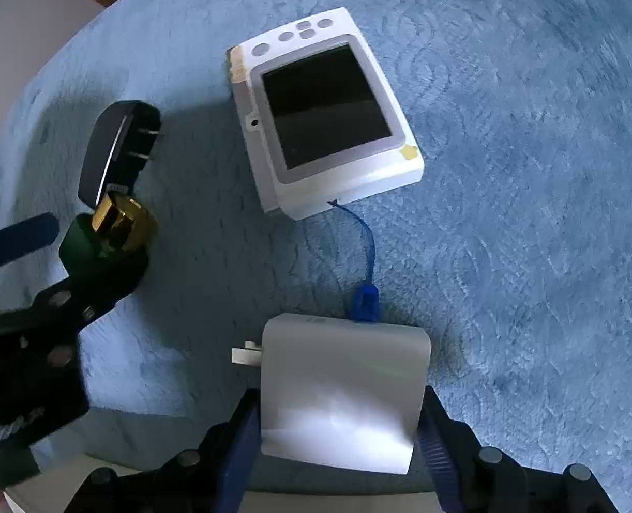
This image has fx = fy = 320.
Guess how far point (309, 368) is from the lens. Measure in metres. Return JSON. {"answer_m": 0.090}
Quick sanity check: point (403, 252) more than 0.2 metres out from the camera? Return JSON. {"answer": false}
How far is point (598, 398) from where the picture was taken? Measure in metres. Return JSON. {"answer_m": 0.090}
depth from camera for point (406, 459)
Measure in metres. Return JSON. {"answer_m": 0.082}
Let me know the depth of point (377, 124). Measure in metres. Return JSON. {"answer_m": 0.095}
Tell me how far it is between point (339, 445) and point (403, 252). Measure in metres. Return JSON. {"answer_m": 0.071}
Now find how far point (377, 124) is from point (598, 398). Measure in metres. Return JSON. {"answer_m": 0.148}
